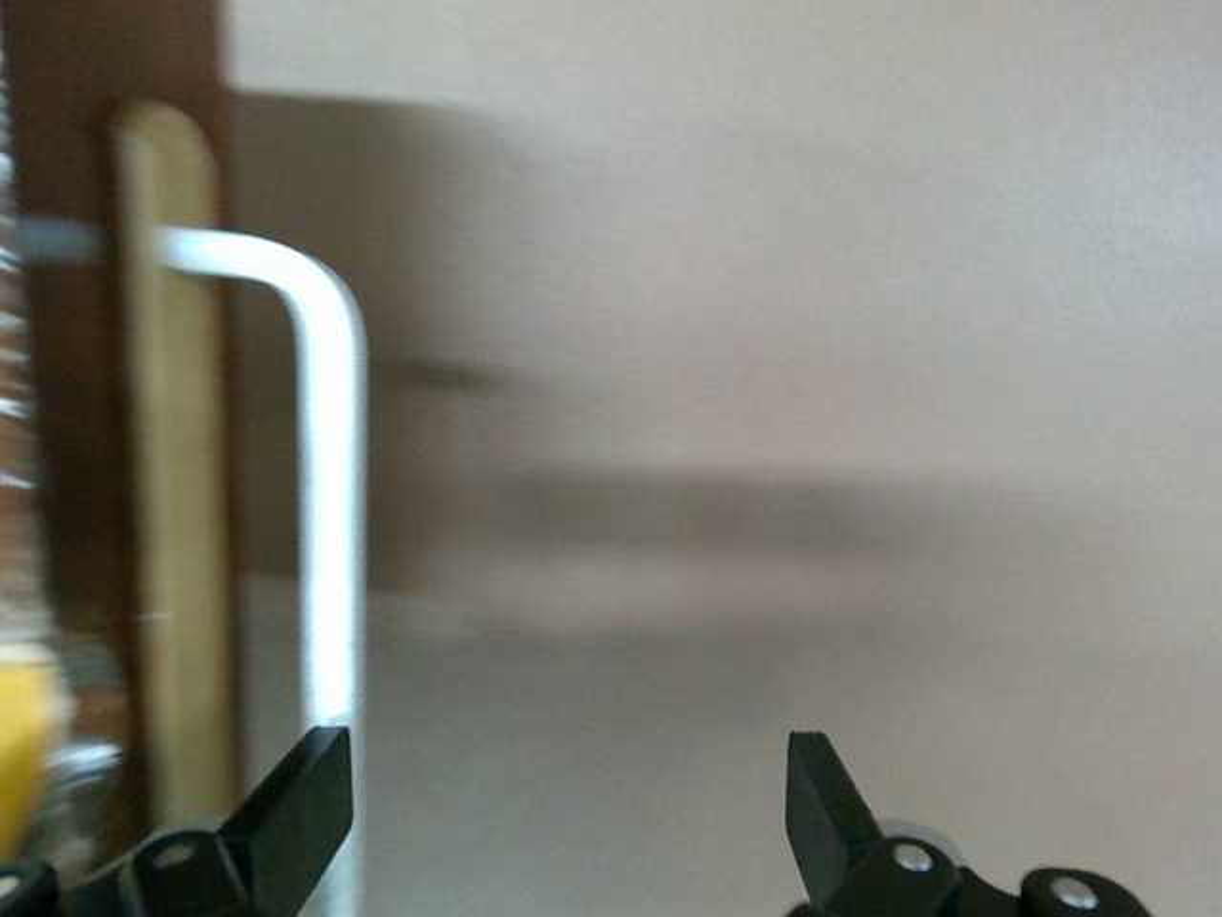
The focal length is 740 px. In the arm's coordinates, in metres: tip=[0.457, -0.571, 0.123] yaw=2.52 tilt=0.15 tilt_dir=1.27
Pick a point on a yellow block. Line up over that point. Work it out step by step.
Yellow block: at (27, 673)
Going straight down, the gripper lands at: (573, 545)
Error right in the picture ≈ -0.112 m
Error up in the picture ≈ 0.024 m (as if seen from straight overhead; perspective puts the point's pixel below the landing spot)
Picture right, in the arm's axes = (cos(yaw), sin(yaw)) = (cos(2.52), sin(2.52)) = (-0.813, 0.582)
Picture up, in the arm's axes = (-sin(yaw), cos(yaw)) = (-0.582, -0.813)
Move = error right × picture right + error up × picture up = -0.112 × (-0.813, 0.582) + 0.024 × (-0.582, -0.813) = (0.077, -0.085) m
Goal = tip + move = (0.457, -0.571) + (0.077, -0.085) = (0.534, -0.656) m
Distance to move = √(0.077² + (-0.085)²) = 0.115 m
Lined up before moving (within 0.02 m)? 0.115 ≥ 0.02, so no
